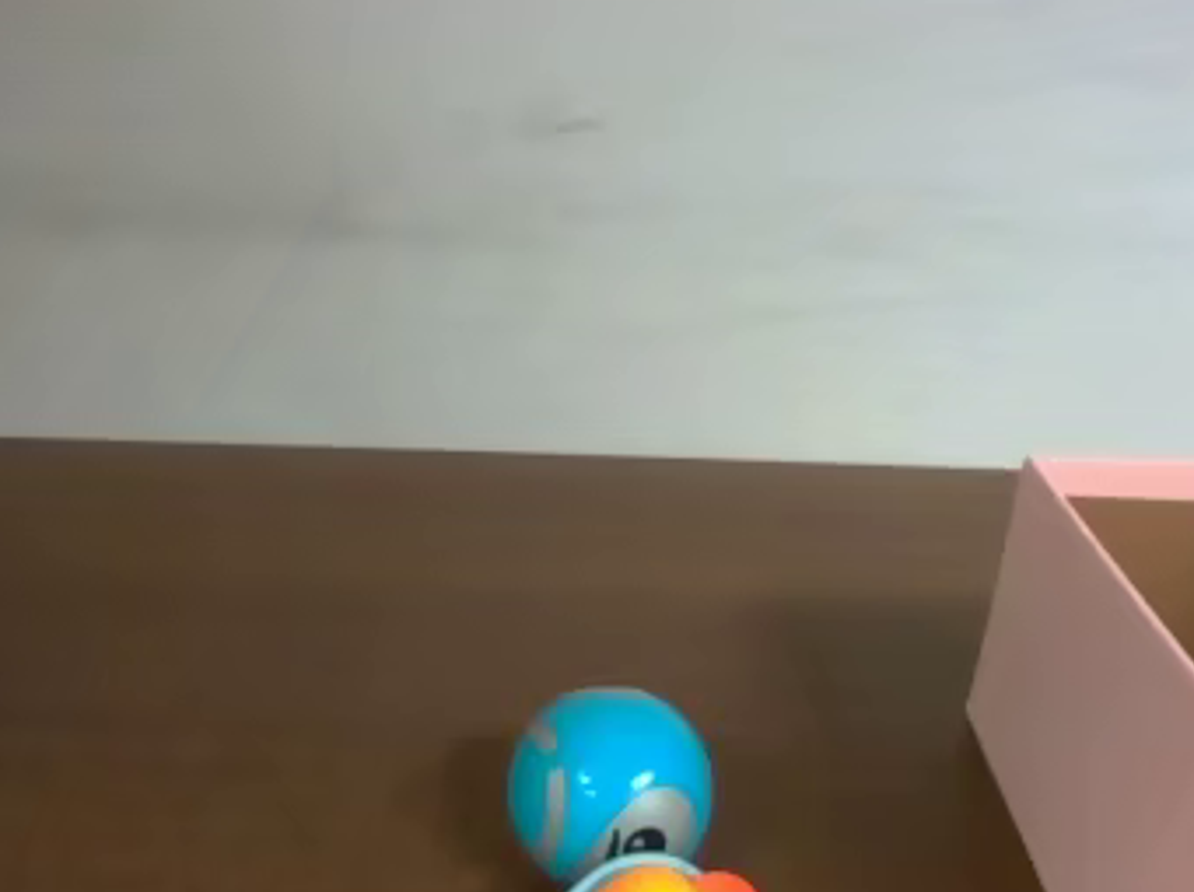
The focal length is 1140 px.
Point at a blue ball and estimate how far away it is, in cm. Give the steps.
Location: (607, 767)
Opposite edges: (507, 797), (707, 762)
Size in the image = √((707 − 507)² + (797 − 762)²) = 203 px
Physical size ≈ 5.8 cm
Depth = focal length × physical size ÷ size in the image = 1140 × 5.8 ÷ 203 = 32.6 cm
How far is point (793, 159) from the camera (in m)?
0.553
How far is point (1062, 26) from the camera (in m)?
0.515
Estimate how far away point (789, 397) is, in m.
0.613
